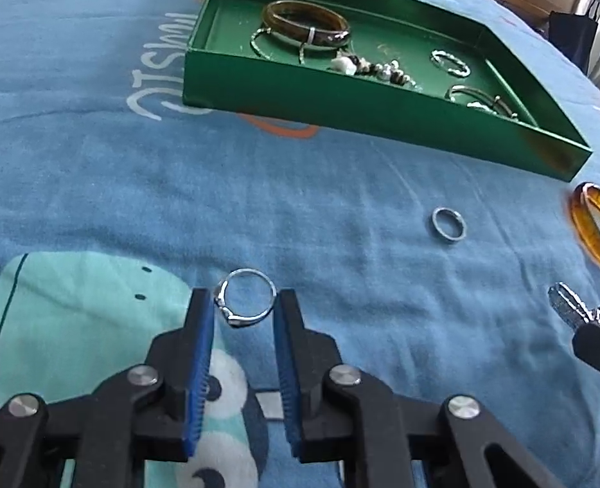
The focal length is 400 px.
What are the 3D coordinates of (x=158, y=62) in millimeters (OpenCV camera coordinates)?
(-86, -113, 215)

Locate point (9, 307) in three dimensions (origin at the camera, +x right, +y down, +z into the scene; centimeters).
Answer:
(-10.6, 2.7, 11.7)

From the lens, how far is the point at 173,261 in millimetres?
148

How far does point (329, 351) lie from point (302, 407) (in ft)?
0.067

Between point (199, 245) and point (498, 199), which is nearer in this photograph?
point (199, 245)

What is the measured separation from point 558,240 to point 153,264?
233 millimetres

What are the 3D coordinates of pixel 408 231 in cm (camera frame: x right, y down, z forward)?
(5.3, -0.5, 18.7)

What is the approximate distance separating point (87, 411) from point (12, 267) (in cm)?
9.2

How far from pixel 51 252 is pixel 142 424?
0.100 metres

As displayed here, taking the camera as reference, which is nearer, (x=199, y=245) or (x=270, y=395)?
(x=270, y=395)

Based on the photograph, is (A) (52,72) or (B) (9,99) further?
(A) (52,72)

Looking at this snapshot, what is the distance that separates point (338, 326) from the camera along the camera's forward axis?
153mm

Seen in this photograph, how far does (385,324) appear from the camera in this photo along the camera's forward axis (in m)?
0.158

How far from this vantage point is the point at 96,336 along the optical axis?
12.3 cm

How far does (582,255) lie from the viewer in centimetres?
21.3

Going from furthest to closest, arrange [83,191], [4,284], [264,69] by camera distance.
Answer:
1. [264,69]
2. [83,191]
3. [4,284]

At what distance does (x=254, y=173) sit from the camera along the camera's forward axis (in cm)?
18.3

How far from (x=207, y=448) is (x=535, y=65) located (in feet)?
1.924

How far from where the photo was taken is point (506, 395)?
151 mm

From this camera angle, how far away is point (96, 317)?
0.126 metres

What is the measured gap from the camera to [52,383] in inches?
4.33

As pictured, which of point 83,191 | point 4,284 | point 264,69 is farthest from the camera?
point 264,69

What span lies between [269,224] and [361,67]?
0.146m
